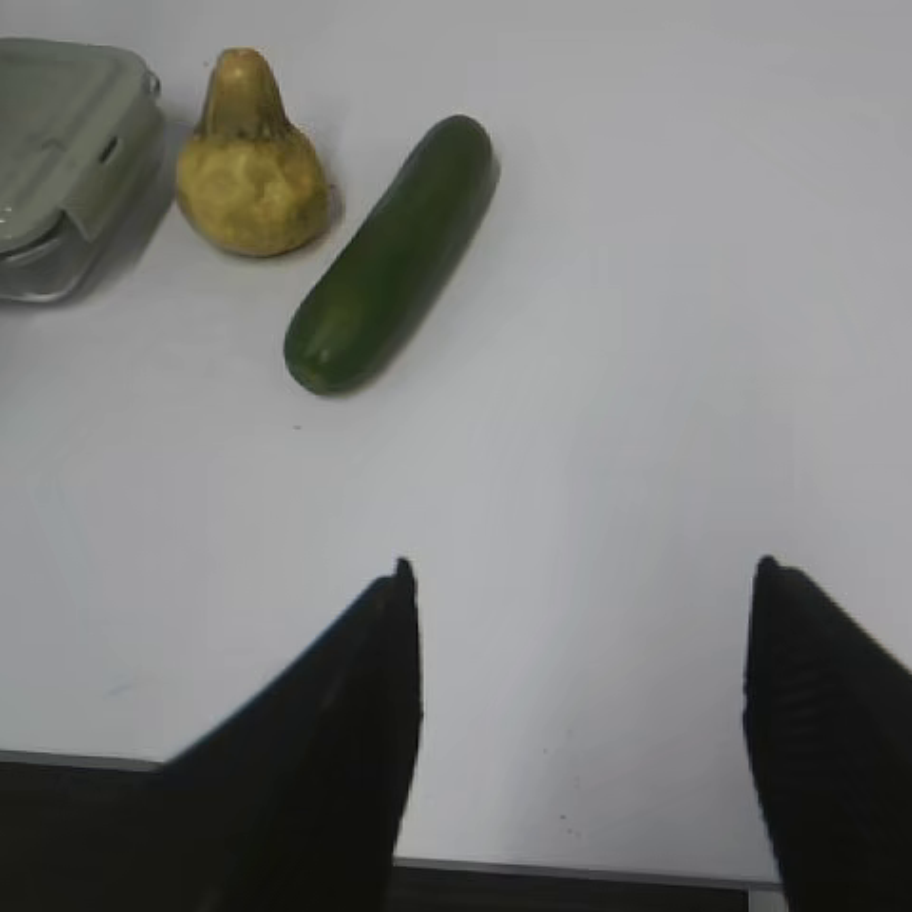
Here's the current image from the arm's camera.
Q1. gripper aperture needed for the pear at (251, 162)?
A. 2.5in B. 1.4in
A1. A.

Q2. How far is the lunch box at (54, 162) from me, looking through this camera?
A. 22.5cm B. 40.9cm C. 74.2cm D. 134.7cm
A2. B.

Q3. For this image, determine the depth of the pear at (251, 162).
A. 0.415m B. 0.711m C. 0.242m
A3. A.

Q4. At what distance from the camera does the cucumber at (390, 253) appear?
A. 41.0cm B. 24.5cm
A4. A.

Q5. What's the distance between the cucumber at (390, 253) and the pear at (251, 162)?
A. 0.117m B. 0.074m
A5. B.

